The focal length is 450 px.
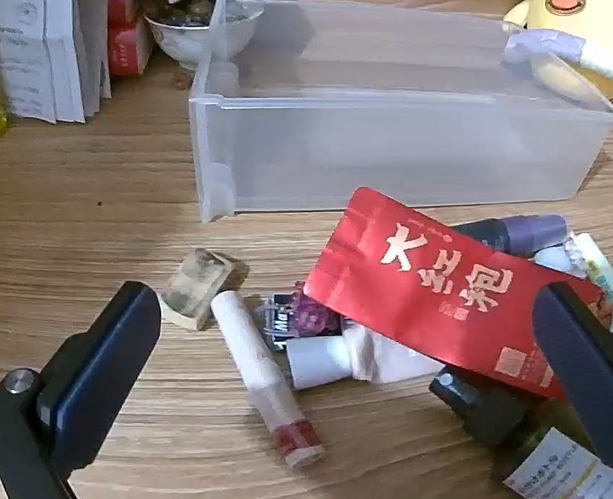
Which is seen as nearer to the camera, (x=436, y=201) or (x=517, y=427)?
(x=517, y=427)

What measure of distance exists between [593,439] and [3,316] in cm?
24.3

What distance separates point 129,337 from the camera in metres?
0.095

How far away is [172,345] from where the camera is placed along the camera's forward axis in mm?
198

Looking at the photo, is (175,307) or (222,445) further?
(175,307)

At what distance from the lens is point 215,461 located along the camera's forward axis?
0.163m

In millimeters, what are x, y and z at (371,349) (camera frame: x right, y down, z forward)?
(26, 42, 183)

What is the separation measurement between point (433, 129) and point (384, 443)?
15.6cm

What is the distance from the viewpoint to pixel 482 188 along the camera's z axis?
0.862 ft

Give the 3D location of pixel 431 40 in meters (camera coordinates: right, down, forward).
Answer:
(0.105, -0.173, 0.336)

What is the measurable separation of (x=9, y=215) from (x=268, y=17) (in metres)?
0.237

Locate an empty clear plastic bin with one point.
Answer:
[406,123]

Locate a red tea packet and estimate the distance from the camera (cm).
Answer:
(449, 292), 18.4 cm

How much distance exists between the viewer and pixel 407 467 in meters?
0.164

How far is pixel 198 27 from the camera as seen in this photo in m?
0.321

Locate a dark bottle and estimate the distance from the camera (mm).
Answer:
[536,446], 131 mm

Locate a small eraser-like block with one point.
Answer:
(200, 288)

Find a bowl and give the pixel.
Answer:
(196,36)

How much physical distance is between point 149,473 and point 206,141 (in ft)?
0.503

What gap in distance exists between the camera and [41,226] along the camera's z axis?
23.6 centimetres

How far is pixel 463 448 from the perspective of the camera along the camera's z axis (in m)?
0.169

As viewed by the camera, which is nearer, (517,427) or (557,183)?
(517,427)

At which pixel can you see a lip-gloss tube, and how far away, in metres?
(267,379), 0.174 metres
